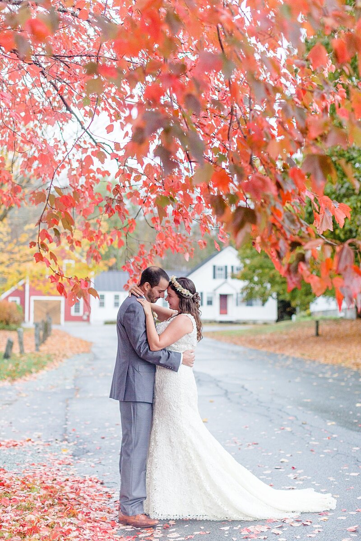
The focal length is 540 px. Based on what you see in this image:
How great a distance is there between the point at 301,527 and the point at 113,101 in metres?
3.95

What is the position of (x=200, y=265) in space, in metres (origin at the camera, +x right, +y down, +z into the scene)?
(2.03, -0.49, 55.91)

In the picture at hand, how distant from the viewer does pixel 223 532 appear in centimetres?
441

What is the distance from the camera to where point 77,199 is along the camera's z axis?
435cm

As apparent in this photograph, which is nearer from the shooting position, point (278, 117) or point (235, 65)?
point (235, 65)

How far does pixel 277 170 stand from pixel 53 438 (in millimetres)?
6498

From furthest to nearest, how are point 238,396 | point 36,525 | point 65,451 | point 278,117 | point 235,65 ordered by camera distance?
point 238,396, point 65,451, point 36,525, point 278,117, point 235,65

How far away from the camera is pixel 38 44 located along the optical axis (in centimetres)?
419

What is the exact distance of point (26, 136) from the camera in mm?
6438

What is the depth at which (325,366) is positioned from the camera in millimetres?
16734

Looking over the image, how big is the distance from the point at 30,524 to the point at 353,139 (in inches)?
147

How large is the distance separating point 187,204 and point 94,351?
752 inches

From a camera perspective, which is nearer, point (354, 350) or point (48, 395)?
point (48, 395)

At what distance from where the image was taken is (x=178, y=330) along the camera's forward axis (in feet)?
15.7

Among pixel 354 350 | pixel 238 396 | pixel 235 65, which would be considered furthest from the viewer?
pixel 354 350

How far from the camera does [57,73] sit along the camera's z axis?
548 cm

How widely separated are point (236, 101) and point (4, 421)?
7898 millimetres

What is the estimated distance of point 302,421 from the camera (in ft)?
28.8

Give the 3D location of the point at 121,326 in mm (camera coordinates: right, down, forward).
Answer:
(-526, 494, 4793)

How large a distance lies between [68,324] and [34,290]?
15.5 ft

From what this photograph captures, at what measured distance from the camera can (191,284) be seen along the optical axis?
197 inches

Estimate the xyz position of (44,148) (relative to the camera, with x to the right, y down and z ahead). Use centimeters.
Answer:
(-140, -127, 558)
